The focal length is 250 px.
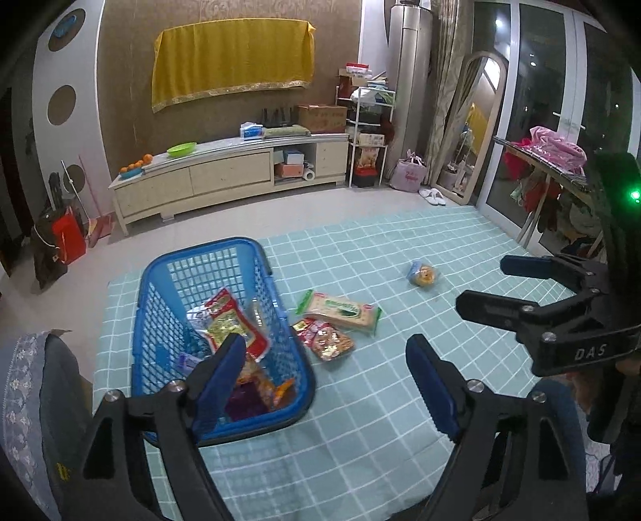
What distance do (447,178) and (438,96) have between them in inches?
28.64

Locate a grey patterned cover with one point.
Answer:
[32, 401]

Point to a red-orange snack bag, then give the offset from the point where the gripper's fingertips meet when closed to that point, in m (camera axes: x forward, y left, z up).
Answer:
(326,338), offset (0.223, -0.007, -0.061)

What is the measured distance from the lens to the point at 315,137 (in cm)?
134.3

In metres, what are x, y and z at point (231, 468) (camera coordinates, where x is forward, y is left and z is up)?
(0.208, 0.108, -0.233)

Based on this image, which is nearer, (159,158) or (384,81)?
(159,158)

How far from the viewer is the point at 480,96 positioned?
4.364ft

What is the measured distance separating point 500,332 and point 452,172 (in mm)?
1856

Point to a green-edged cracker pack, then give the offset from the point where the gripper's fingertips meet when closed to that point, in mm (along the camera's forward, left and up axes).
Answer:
(339, 313), offset (247, -28, -27)

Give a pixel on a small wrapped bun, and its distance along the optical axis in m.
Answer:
(423, 274), 0.457 m

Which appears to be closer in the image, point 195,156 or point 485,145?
point 195,156

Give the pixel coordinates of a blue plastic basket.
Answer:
[161,304]

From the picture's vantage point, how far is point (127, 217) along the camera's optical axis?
1.124 m

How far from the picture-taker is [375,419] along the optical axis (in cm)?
27.0

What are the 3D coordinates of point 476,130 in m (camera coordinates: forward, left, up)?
(1.526, -1.322, 1.226)

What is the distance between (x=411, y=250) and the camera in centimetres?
53.8

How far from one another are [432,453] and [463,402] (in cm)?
26.7

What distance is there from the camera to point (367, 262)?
0.492 meters

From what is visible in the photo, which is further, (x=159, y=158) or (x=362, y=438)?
(x=159, y=158)

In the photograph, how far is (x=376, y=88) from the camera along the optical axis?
1.261 metres

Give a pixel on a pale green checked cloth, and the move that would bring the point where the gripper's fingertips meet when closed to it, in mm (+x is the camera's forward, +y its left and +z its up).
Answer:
[400, 421], offset (136, -102, -159)

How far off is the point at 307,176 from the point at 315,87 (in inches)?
27.12

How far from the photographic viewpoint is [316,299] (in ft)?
1.302
